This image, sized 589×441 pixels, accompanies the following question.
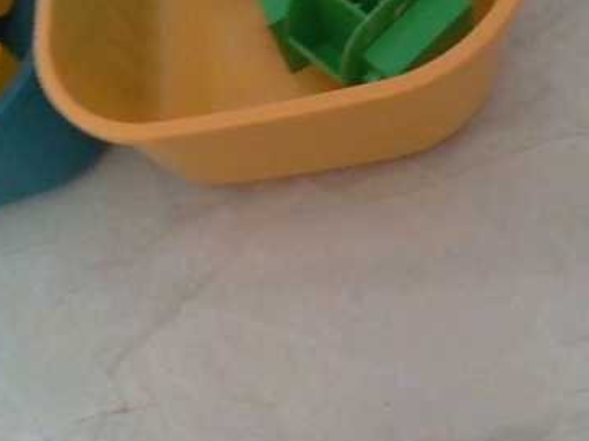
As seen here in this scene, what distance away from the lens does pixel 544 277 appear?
0.700 ft

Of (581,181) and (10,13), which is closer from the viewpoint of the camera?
(581,181)

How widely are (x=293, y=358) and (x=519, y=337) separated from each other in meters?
0.079

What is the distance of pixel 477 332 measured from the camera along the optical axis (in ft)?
0.701

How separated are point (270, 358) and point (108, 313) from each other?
0.245ft

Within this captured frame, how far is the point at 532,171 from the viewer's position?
0.228 metres

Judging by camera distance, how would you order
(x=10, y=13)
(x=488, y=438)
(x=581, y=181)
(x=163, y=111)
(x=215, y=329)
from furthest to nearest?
(x=10, y=13), (x=163, y=111), (x=215, y=329), (x=581, y=181), (x=488, y=438)

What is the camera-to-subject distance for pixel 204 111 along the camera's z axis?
0.274m

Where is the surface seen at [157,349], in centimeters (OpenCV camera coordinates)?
(-5.4, 5.1, 24.9)

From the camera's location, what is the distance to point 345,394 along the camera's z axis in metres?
0.220

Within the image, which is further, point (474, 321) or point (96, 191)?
point (96, 191)

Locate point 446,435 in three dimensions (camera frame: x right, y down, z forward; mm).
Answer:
(51, 71, 205)

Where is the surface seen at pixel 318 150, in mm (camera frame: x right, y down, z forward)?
(8, -23, 220)

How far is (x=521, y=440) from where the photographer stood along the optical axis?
19.7cm

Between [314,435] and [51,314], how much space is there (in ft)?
0.416

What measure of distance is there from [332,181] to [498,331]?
0.085 metres

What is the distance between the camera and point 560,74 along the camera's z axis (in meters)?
0.237

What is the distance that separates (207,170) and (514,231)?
0.111m

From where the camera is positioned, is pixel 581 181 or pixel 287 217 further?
pixel 287 217

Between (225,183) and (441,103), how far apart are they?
90mm

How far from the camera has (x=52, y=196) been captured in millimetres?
291

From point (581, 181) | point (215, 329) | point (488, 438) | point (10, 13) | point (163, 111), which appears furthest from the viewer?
point (10, 13)

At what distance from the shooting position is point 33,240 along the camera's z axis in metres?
0.286
